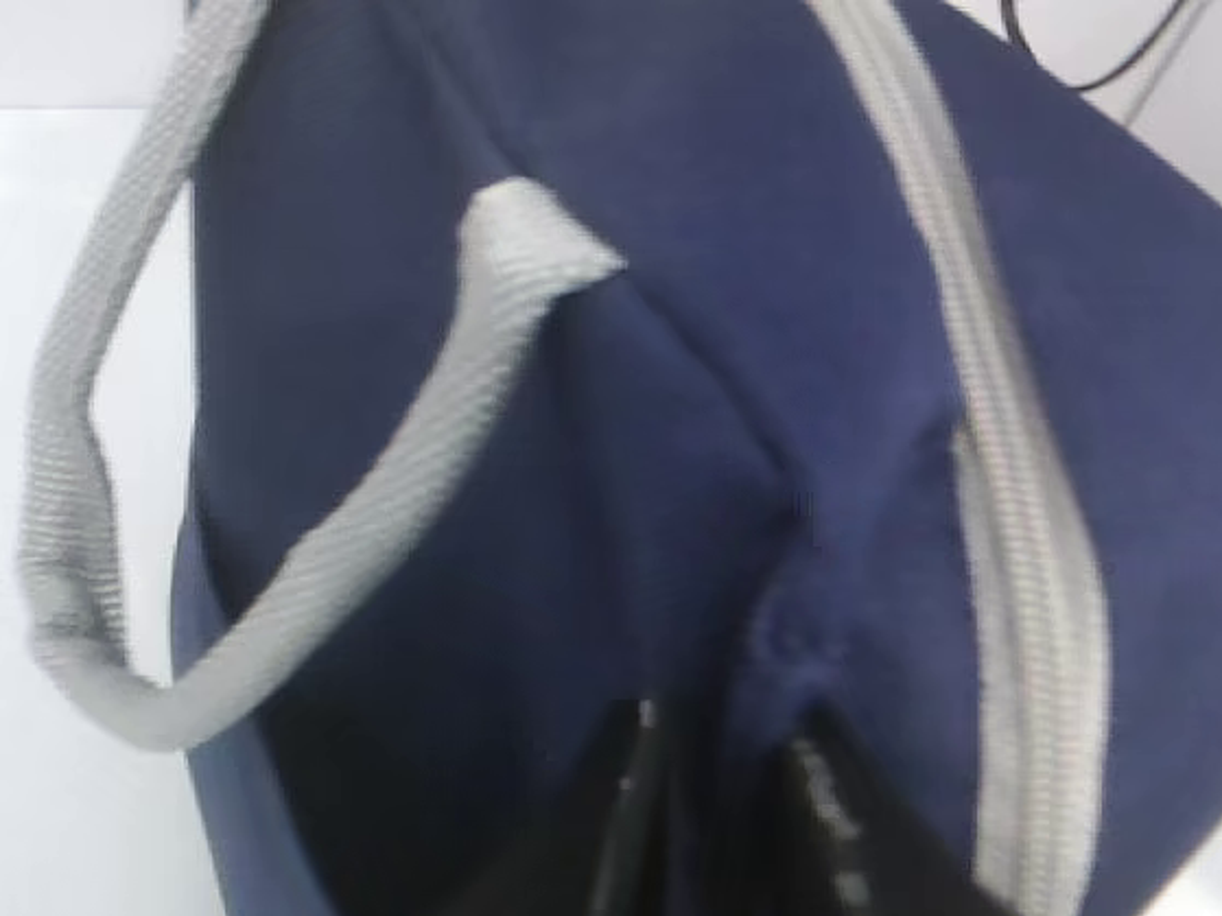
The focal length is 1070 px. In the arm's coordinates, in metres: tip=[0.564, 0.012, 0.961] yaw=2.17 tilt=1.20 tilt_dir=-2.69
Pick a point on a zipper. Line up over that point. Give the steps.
Zipper: at (1052, 764)
Going straight down, the gripper lands at: (724, 806)
Error right in the picture ~ 0.028 m
Error up in the picture ~ 0.000 m
Picture right, in the arm's axes = (cos(yaw), sin(yaw)) = (cos(2.17), sin(2.17)) = (-0.564, 0.826)
Picture up, in the arm's axes = (-sin(yaw), cos(yaw)) = (-0.826, -0.564)
Move = error right * picture right + error up * picture up = 0.028 * (-0.564, 0.826) + 0.000 * (-0.826, -0.564) = (-0.016, 0.023) m
Target = tip + move = (0.564, 0.012) + (-0.016, 0.023) = (0.548, 0.035) m
Distance to move = sqrt((-0.016)**2 + 0.023**2) = 0.028 m
Lined up to begin with (within 0.02 m)? 0.028 >= 0.02, so no
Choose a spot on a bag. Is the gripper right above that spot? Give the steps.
Bag: at (746, 366)
Going straight down, the gripper lands at: (724, 806)
Error right in the picture ~ -0.014 m (as if seen from straight overhead; perspective puts the point's pixel right of the landing spot)
Error up in the picture ~ 0.024 m
Picture right, in the arm's axes = (cos(yaw), sin(yaw)) = (cos(2.17), sin(2.17)) = (-0.564, 0.826)
Picture up, in the arm's axes = (-sin(yaw), cos(yaw)) = (-0.826, -0.564)
Move = error right * picture right + error up * picture up = -0.014 * (-0.564, 0.826) + 0.024 * (-0.826, -0.564) = (-0.012, -0.025) m
Target = tip + move = (0.564, 0.012) + (-0.012, -0.025) = (0.552, -0.013) m
Distance to move = sqrt((-0.012)**2 + (-0.025)**2) = 0.028 m
Lined up (within 0.02 m)? 0.028 >= 0.02, so no
